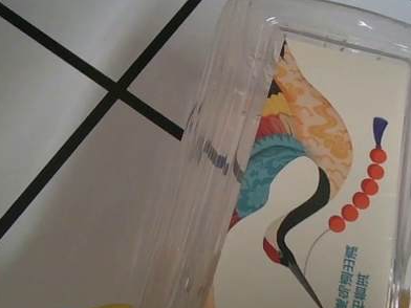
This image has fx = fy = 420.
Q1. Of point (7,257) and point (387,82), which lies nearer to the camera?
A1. Pretty sure it's point (387,82).

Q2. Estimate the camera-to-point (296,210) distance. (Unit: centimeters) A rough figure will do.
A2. 7 cm, roughly.

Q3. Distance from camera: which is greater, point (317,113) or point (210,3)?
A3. Point (210,3), it's more distant.

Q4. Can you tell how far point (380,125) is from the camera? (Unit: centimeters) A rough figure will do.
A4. Roughly 8 cm.

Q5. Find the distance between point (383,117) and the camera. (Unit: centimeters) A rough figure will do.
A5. Looks like 8 cm.

